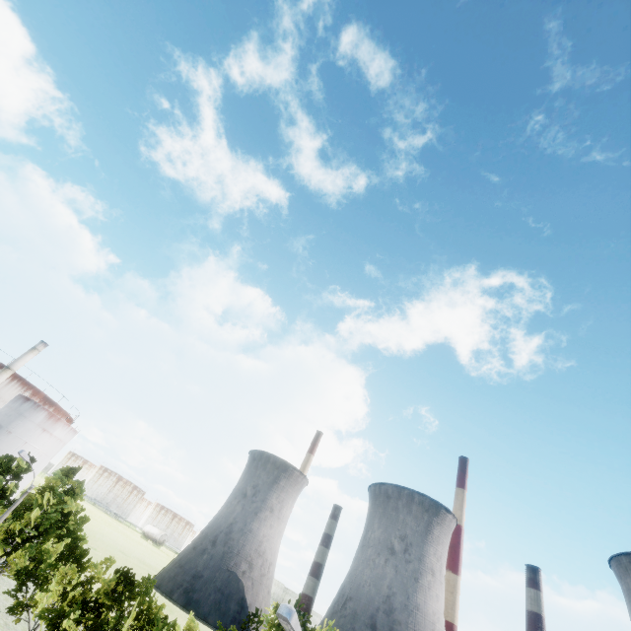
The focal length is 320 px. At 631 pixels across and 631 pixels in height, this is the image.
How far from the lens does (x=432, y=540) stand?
3051 inches

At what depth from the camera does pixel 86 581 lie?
68.4 feet

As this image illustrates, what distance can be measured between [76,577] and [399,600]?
7349cm

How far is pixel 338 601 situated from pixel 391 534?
738 inches

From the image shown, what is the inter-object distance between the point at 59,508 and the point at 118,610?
11396 millimetres

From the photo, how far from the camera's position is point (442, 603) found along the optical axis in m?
72.3

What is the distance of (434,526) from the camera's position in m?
79.3

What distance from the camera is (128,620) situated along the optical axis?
58.6 ft

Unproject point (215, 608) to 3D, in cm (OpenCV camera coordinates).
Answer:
(-2514, 7368, 7925)

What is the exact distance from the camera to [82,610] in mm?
17625

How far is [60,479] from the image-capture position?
1052 inches

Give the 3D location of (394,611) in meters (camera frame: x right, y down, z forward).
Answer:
(16.71, 62.39, 66.44)

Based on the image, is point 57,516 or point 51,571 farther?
point 57,516

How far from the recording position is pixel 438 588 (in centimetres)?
7275

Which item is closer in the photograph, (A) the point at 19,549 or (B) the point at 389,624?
(A) the point at 19,549

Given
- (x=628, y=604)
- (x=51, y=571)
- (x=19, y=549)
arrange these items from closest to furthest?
(x=51, y=571)
(x=19, y=549)
(x=628, y=604)

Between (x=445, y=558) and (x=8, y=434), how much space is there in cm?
9758

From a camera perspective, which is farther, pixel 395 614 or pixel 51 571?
pixel 395 614

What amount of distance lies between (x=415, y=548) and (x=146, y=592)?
7402 centimetres

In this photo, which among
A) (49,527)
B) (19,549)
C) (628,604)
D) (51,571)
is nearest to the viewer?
(51,571)

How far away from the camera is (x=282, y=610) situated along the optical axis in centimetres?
821

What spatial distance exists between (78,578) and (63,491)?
854cm

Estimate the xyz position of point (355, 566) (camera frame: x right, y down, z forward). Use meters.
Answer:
(9.87, 62.03, 78.00)
